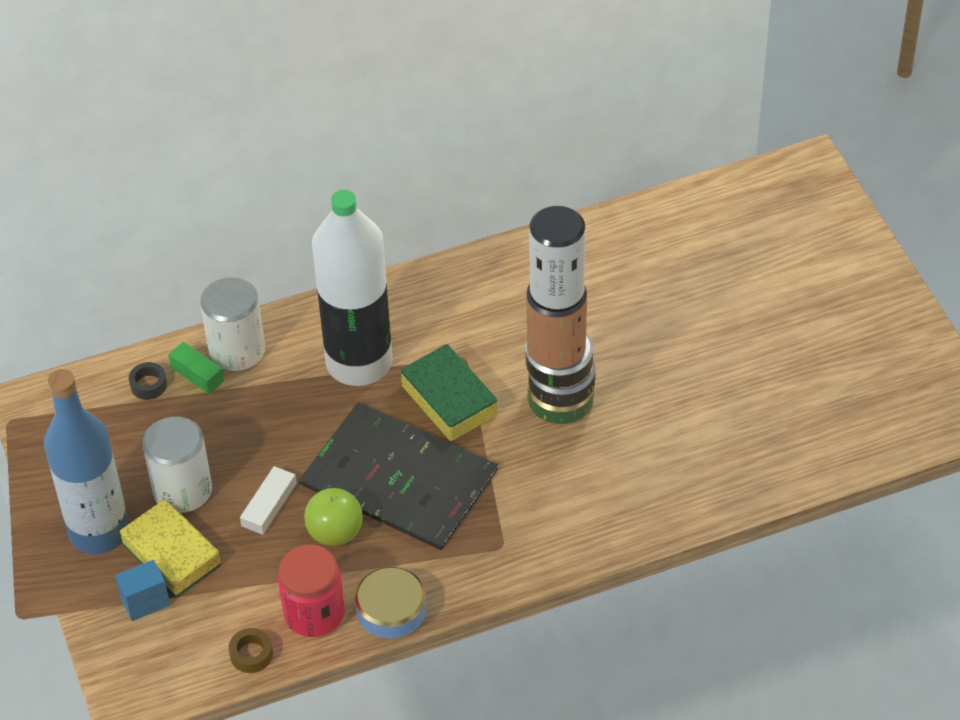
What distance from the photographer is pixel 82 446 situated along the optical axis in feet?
9.41

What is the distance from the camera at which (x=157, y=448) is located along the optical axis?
298.4 cm

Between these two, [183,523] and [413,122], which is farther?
[413,122]

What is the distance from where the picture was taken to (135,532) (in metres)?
3.00

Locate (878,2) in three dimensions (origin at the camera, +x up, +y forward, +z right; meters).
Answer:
(0.693, 4.757, 0.773)

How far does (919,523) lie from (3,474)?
1467 millimetres

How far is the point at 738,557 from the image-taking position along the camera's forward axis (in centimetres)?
395.8

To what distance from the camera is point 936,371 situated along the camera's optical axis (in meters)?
3.17

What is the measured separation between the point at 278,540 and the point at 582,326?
1.505 feet

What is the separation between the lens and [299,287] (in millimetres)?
3613

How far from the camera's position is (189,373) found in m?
3.17

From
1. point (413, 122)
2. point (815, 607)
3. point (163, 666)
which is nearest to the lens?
point (163, 666)

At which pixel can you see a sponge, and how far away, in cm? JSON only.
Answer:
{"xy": [449, 392], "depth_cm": 312.4}

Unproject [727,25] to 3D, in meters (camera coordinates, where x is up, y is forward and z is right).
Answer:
(0.481, 3.529, 0.356)

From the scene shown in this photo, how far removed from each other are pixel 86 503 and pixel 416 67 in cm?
80.9

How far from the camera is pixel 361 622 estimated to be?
2.94 m

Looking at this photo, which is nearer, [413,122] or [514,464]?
[514,464]

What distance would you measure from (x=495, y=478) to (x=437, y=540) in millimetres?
123
